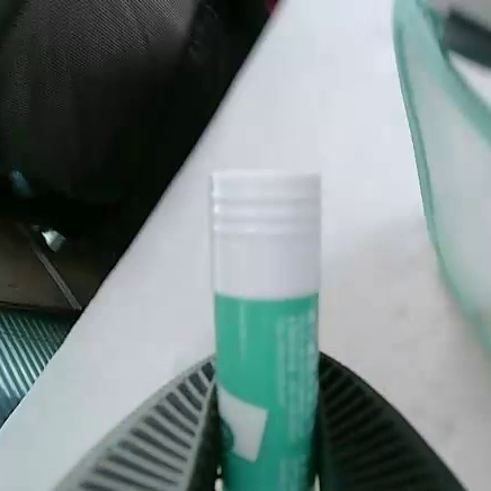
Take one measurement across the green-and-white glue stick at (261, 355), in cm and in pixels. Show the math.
Actual span: about 2.1 cm
Opposite edges: (216, 355), (318, 355)
Apparent span = 318 - 216 = 102 px
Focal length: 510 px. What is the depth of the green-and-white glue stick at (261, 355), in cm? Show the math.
Depth = focal length * actual span / apparent span = 510 * 2.1 / 102 = 10.5 cm
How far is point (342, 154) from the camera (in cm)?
40.2
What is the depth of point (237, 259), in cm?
9.8
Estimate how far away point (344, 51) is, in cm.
42.1
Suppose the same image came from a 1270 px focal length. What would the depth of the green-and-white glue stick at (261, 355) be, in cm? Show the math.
Depth = focal length * actual span / apparent span = 1270 * 2.1 / 102 = 26.1 cm
